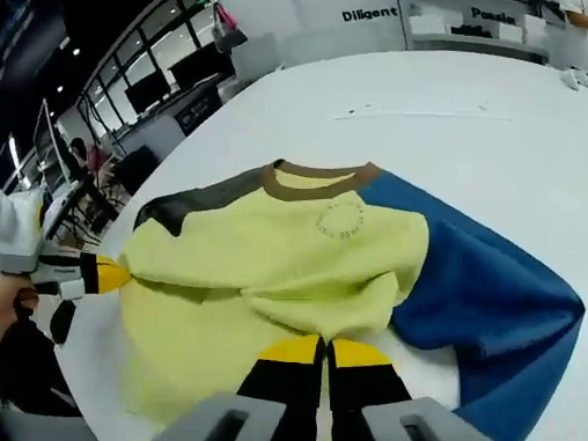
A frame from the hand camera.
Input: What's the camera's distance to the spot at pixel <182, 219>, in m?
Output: 0.299
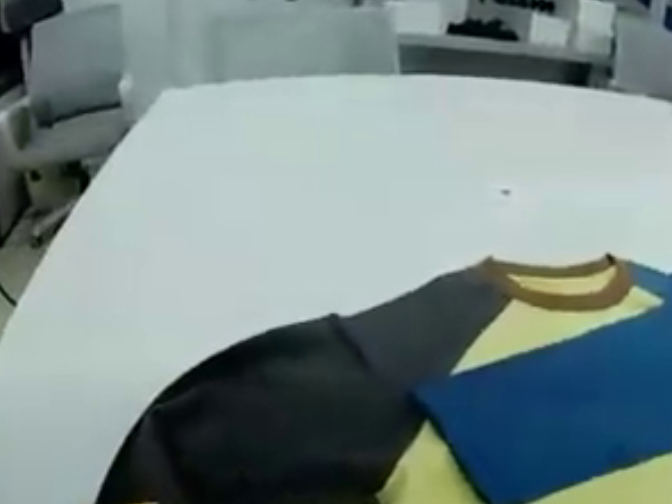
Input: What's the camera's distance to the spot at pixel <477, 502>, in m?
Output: 0.208
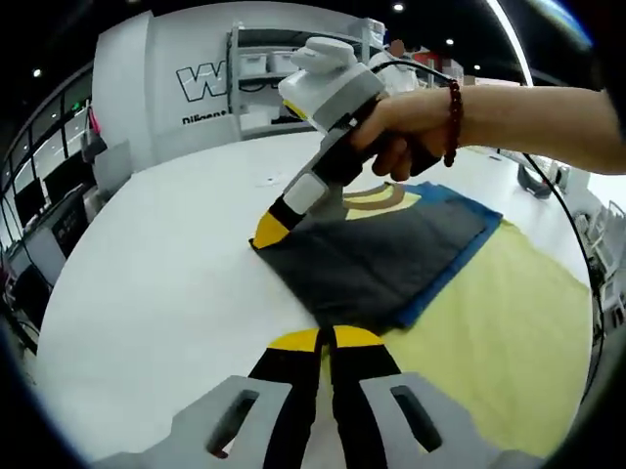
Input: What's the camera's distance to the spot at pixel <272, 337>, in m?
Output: 0.129
